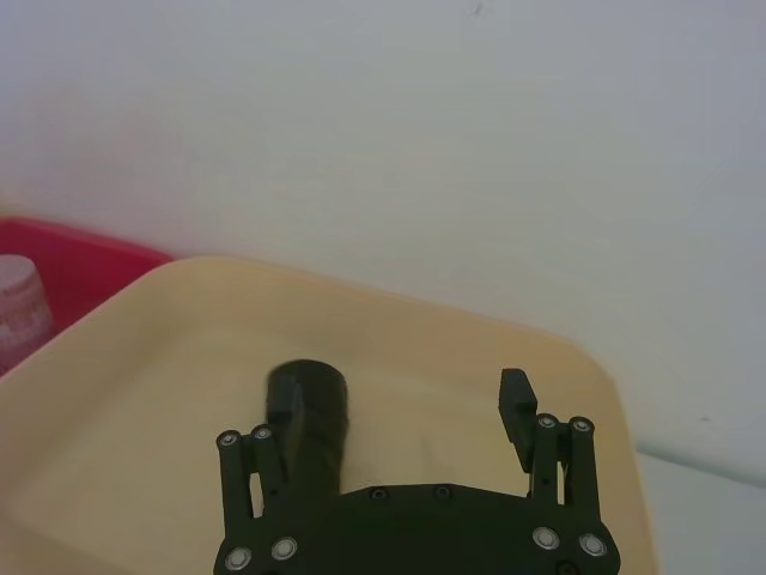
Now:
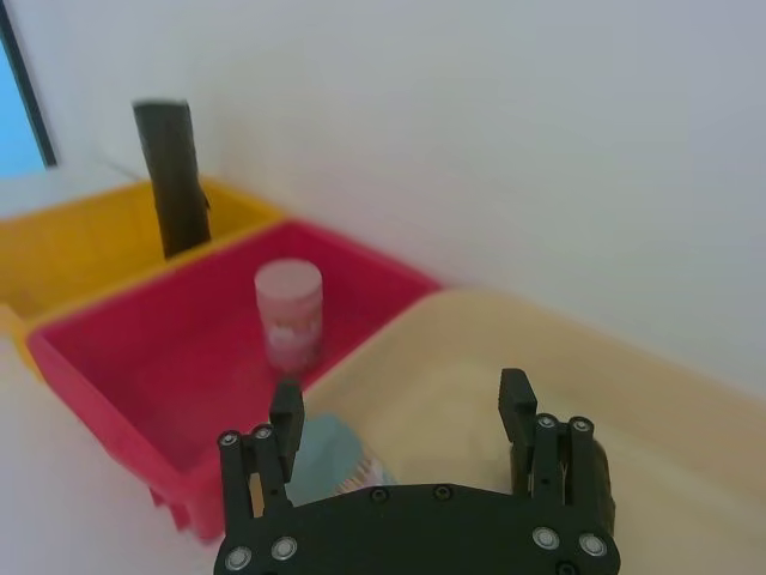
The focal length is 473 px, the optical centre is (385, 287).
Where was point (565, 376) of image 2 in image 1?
[296, 320]
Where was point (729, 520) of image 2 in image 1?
[426, 402]
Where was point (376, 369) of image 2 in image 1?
[106, 345]
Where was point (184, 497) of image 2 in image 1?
out of view
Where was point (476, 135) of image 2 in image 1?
[175, 113]
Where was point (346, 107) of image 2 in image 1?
[42, 92]
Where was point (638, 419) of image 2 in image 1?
[356, 342]
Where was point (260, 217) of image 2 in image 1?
out of view
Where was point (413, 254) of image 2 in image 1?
[149, 235]
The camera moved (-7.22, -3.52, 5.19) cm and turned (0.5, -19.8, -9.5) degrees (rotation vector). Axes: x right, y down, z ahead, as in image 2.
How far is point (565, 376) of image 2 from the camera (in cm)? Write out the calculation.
Same point in image 1: (296, 320)
Lens distortion: small
Without the rotation = (296, 320) rotated by (-0.5, 19.8, 9.5) degrees = (456, 322)
Parallax in x = 456 - 565 = -109 px
Pixels from centre = 456 - 385 = 71 px
Depth = (focal length * move right - pixels from centre * move ahead) / parallax = (473 * (-7.22) - 71 * 5.19) / (-109) = (-3415.06 - 368.49) / (-109) = -3783.55 / (-109) = 34.7 cm
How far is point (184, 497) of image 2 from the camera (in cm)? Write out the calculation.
Same point in image 1: out of view, so can't triangulate
Estimated depth: about 21.8 cm
